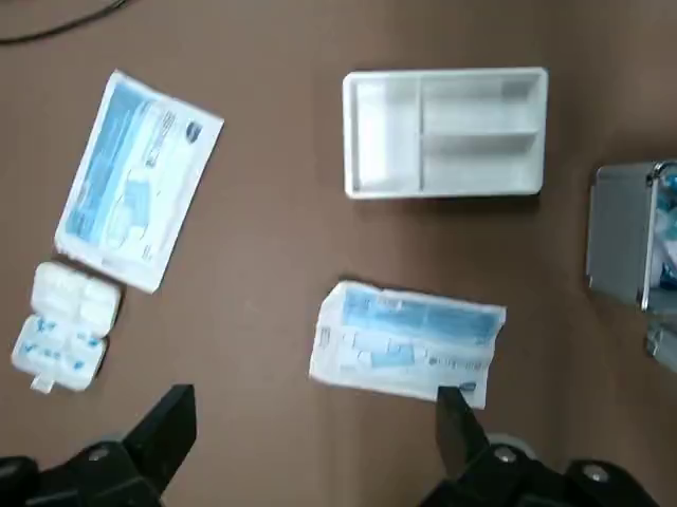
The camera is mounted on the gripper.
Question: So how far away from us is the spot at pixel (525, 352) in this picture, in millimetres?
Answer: Around 558 millimetres

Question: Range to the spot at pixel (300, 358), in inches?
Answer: Around 22.3 inches

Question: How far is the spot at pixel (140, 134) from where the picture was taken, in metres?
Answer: Around 0.512 metres

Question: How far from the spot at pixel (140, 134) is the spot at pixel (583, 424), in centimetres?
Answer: Around 71.3 centimetres

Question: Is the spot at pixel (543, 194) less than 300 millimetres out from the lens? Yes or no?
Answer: No

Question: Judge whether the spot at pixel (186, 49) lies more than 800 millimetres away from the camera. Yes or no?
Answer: No

